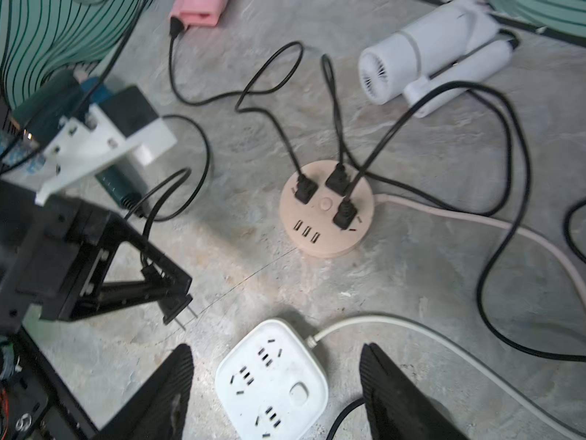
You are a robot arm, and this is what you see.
> With y pointing up, when moving the mouse from the square white hub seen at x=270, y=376 to the black two-prong plug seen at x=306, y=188, is the vertical offset positive or negative?
positive
> Cropping slivers off the image's upper edge, which object is lost sooner, the square white hub or the black two-prong plug?
the black two-prong plug
